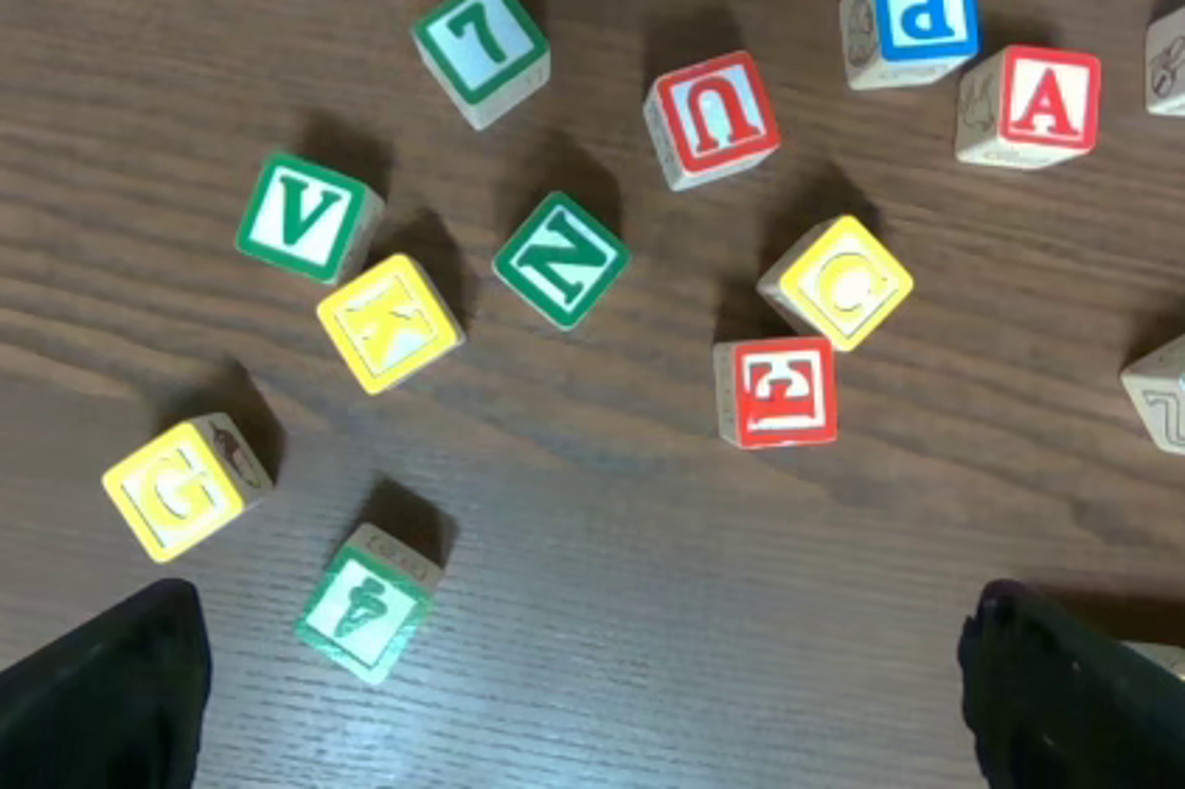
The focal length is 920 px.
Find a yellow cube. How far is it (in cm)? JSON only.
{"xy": [838, 284], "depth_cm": 26.3}
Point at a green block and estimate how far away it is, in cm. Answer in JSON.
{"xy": [563, 256], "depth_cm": 26.0}
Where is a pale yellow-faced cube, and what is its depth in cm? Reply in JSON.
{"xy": [189, 481], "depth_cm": 25.3}
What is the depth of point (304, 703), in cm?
28.3
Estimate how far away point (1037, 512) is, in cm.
29.5
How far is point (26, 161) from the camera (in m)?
0.284
